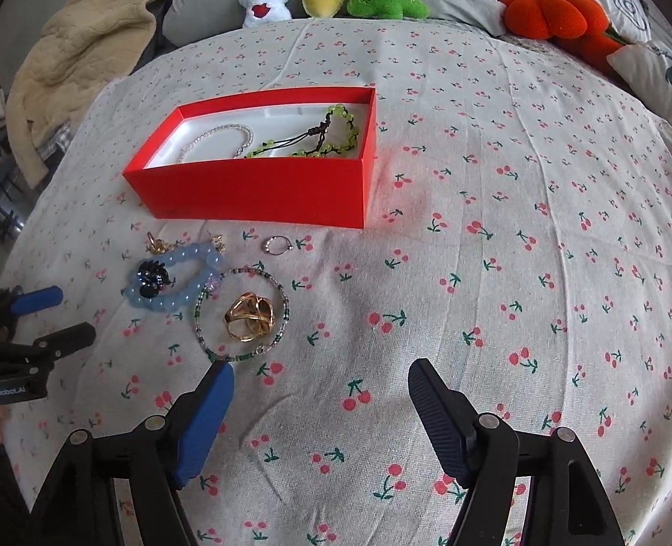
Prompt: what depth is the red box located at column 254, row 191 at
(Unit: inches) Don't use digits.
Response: seven inches

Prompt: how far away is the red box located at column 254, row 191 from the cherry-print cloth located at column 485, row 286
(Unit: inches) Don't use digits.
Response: six inches

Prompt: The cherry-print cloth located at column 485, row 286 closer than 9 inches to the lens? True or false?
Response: true

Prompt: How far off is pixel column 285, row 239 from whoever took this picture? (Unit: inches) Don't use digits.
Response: seven inches

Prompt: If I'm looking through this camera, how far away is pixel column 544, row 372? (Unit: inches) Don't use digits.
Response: five inches

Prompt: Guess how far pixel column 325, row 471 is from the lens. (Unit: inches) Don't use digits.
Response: four inches

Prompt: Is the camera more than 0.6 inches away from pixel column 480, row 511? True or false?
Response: true

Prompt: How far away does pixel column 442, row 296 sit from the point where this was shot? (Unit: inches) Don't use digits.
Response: six inches

